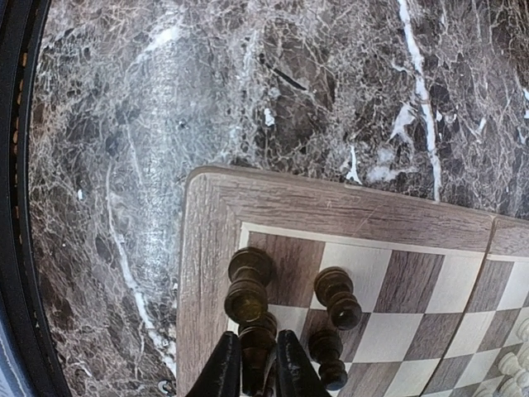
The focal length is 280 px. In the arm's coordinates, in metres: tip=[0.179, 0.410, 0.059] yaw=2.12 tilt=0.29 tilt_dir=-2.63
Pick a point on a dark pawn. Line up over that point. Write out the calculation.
Dark pawn: at (333, 284)
Where the gripper would land: (257, 343)
Gap right in the picture ~ 0.029 m
Gap up in the picture ~ 0.019 m
Picture right, in the arm's axes = (cos(yaw), sin(yaw)) = (cos(2.12), sin(2.12)) = (-0.522, 0.853)
Picture up, in the arm's axes = (-sin(yaw), cos(yaw)) = (-0.853, -0.522)
Move = gap right * picture right + gap up * picture up = 0.029 * (-0.522, 0.853) + 0.019 * (-0.853, -0.522) = (-0.031, 0.015) m
Goal = tip + move = (0.179, 0.410) + (-0.031, 0.015) = (0.148, 0.425) m
Distance to move = sqrt((-0.031)**2 + 0.015**2) = 0.034 m
Lined up to begin with (within 0.02 m)? 0.034 >= 0.02, so no
